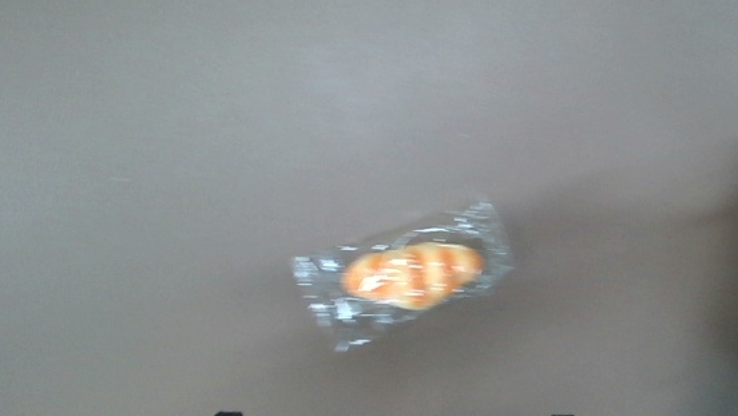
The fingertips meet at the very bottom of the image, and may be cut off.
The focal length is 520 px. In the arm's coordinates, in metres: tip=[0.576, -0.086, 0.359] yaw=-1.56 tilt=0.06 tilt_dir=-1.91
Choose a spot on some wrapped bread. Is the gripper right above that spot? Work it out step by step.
Wrapped bread: at (405, 276)
Where the gripper would land: (397, 217)
Gap right in the image ≈ 0.006 m
Gap up in the image ≈ -0.053 m
Image right, in the arm's axes = (cos(yaw), sin(yaw)) = (cos(-1.56), sin(-1.56)) = (0.011, -1.000)
Image up, in the arm's axes = (-sin(yaw), cos(yaw)) = (1.000, 0.011)
Move = gap right × image right + gap up × image up = 0.006 × (0.011, -1.000) + (-0.053) × (1.000, 0.011) = (-0.053, -0.007) m
New position = tip + move = (0.576, -0.086) + (-0.053, -0.007) = (0.523, -0.093) m
Length of the move = √((-0.053)² + (-0.007)²) = 0.053 m
Lined up (within 0.02 m)? 0.053 ≥ 0.02, so no
